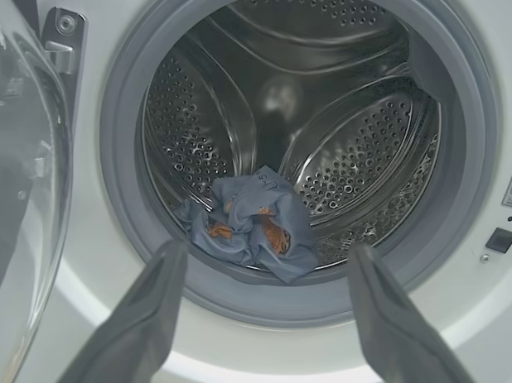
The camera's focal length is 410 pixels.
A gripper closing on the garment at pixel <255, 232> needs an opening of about 116 mm.
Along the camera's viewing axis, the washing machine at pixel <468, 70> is 306 mm out.
